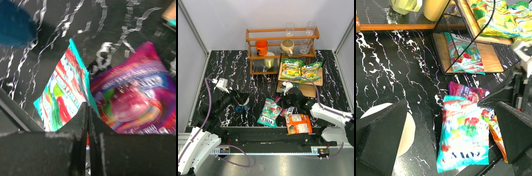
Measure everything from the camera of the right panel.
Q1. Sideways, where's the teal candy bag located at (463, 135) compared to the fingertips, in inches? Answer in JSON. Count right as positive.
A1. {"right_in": 0.9}

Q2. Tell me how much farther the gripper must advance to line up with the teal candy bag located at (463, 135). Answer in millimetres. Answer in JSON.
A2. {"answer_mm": 59}

